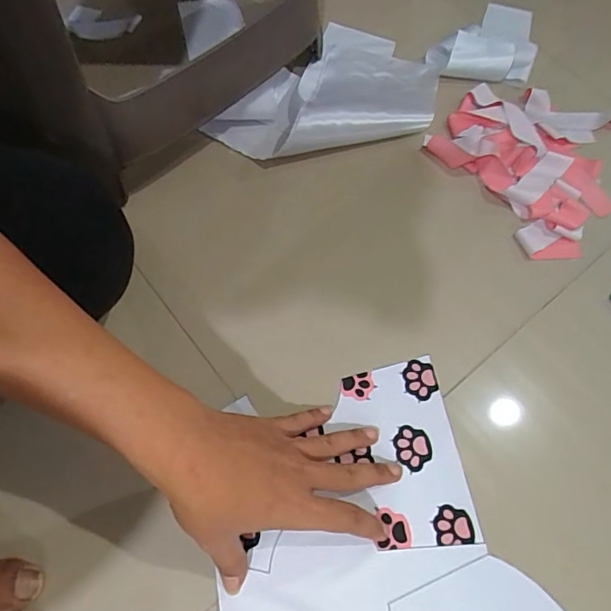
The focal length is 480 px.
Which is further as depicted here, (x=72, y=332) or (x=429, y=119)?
(x=429, y=119)

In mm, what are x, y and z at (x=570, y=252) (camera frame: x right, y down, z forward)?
(278, -56, 496)

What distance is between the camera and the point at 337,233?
1.721ft

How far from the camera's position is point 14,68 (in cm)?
37.2

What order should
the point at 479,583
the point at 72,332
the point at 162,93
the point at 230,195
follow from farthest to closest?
the point at 230,195, the point at 162,93, the point at 479,583, the point at 72,332

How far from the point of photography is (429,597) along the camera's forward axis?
36.8cm

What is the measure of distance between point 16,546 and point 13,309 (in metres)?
0.219

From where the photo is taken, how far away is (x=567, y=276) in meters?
0.484

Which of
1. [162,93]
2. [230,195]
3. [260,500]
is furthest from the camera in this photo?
[230,195]

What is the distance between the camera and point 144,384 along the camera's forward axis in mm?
286

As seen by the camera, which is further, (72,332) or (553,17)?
(553,17)

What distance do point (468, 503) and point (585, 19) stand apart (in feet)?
1.908

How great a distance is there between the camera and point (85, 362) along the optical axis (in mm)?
272

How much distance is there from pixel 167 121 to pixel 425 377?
345 millimetres

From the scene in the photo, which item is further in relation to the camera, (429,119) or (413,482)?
(429,119)

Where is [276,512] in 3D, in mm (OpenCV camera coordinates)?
(-19, 136, 315)

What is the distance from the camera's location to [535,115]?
57.8 cm

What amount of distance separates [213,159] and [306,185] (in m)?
0.109

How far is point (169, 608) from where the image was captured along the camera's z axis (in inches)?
14.13

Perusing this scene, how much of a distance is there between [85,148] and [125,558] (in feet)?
1.130

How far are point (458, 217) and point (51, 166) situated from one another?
0.394 m

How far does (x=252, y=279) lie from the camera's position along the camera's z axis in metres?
0.499

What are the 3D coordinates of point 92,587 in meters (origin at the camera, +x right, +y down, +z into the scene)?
(-0.160, 0.212, 0.362)
